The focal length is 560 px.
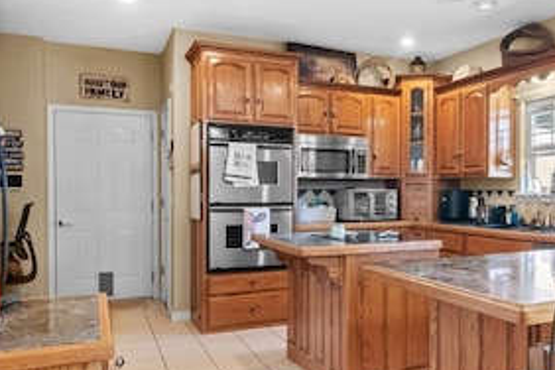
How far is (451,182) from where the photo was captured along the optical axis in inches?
241

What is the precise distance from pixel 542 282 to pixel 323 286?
6.43 feet

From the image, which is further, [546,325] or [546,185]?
[546,185]

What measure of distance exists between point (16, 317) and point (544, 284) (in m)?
1.52

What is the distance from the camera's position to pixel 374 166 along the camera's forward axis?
6.09 meters

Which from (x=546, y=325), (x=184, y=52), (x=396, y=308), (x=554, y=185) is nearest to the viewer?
(x=546, y=325)

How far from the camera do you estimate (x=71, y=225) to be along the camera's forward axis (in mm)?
6544

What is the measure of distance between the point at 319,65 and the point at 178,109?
4.89 ft

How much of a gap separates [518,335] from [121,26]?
4969 mm

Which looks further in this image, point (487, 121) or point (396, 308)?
point (487, 121)

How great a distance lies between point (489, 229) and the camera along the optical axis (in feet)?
15.8

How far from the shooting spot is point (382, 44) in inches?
235

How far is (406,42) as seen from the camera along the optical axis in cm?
585

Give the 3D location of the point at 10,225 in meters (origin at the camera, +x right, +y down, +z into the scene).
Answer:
(-2.51, 0.43, 6.30)

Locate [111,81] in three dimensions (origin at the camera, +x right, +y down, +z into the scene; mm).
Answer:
(-1670, -1080, 6686)

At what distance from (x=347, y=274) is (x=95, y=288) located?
4155 mm

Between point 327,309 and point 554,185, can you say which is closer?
point 327,309

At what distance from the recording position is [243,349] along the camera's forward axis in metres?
4.58

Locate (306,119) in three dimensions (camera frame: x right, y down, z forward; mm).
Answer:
(341, -659, 5863)

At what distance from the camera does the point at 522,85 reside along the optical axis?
198 inches

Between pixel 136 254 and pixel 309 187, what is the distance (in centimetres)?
211

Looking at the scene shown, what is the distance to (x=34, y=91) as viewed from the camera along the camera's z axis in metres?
6.38

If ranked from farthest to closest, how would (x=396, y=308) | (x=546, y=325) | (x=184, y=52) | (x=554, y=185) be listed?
1. (x=184, y=52)
2. (x=554, y=185)
3. (x=396, y=308)
4. (x=546, y=325)
